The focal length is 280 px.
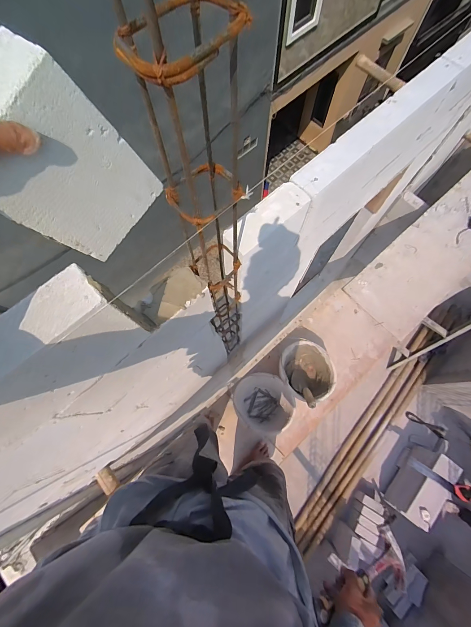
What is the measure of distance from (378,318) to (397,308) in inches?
4.73

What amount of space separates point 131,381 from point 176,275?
0.30 m

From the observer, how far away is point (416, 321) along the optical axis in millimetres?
1385

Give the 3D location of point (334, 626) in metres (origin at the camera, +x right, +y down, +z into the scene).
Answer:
(0.156, 0.492, 0.428)

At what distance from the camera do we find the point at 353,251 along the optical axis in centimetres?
251.2

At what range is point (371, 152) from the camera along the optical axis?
70.3 centimetres

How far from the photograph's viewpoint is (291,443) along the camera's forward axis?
4.002 ft

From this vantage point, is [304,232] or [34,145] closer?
[34,145]

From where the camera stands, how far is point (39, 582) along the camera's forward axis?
18.9 cm

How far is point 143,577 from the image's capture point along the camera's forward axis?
0.684 ft

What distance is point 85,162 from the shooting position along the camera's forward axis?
312mm

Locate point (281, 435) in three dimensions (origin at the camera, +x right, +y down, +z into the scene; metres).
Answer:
(0.202, 0.541, 1.212)

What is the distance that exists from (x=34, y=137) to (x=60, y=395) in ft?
1.24

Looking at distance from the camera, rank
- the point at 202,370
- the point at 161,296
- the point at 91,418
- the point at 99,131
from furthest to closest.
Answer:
the point at 202,370
the point at 91,418
the point at 161,296
the point at 99,131

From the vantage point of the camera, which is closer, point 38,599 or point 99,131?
point 38,599

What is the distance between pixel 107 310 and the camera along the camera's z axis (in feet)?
1.21

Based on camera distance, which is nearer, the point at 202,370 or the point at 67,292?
the point at 67,292

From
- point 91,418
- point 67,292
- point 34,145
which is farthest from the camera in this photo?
point 91,418

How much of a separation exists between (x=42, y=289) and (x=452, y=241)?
1937mm

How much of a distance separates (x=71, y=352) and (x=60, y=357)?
15 millimetres

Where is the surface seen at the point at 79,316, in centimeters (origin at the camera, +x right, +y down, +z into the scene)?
(-19.2, 0.4, 34.1)

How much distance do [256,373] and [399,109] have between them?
1040 millimetres

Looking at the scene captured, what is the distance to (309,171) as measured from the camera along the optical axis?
0.65 m
